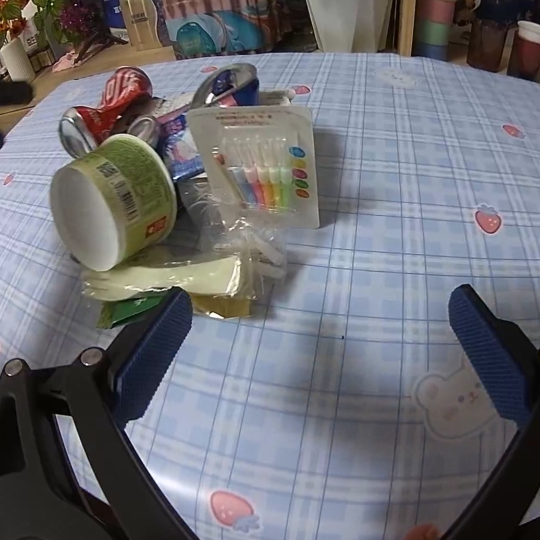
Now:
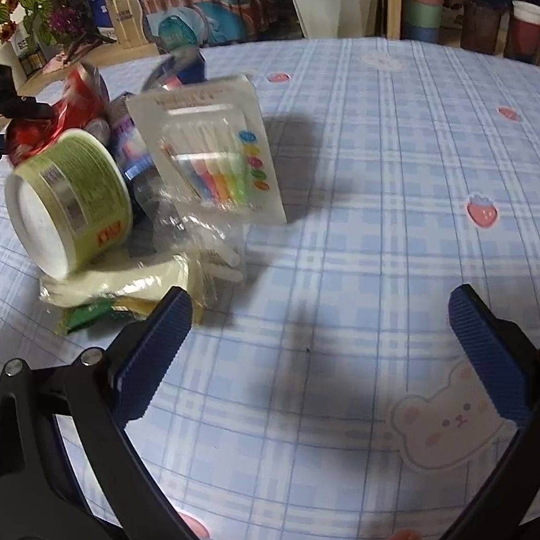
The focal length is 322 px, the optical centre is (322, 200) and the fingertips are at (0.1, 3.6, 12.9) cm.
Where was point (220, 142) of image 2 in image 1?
[275, 157]
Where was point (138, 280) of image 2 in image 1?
[189, 276]
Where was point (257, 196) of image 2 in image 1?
[297, 202]
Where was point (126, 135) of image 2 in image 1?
[174, 140]
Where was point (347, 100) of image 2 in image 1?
[366, 115]
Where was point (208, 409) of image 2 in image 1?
[253, 392]
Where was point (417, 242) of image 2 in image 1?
[433, 244]
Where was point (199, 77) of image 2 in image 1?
[252, 95]
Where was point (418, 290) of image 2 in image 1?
[435, 286]
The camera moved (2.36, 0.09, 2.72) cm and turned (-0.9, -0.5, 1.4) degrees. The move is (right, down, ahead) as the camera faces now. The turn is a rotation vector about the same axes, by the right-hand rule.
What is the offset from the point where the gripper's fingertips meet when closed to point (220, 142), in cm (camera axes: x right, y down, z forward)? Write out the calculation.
Match in image 1: (275, 157)
Lens distortion: small
Corrected for the turn = (275, 157) rotated by (0.9, 0.5, -1.4) degrees = (277, 153)
Shift in x = 277 - 220 = 57 px
Pixels from centre = 277 - 322 = -45 px
Depth = (focal length × move right - pixels from centre × move ahead) / shift = (322 × 2.36 - (-45) × 2.72) / 57 = (759.92 - (-122.4)) / 57 = 882.32 / 57 = 15.5 cm
Right of the camera ≈ -5.1 cm
Down from the camera ≈ -2.9 cm
From the fingertips = (right, down, depth) - fingertips = (-5.1, -2.9, 15.5) - (0.1, 3.6, 12.9) = (-5.2, -6.5, 2.6) cm
Between the fingers? no
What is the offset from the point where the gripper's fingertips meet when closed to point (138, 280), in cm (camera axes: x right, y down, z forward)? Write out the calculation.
Match in image 1: (189, 276)
Lens distortion: too large to triangulate
Depth by eye ≈ 14.8 cm
Right of the camera ≈ -9.8 cm
Down from the camera ≈ 4.3 cm
From the fingertips = (right, down, depth) - fingertips = (-9.8, 4.3, 14.8) - (0.1, 3.6, 12.9) = (-9.9, 0.7, 1.9) cm
Between the fingers? no
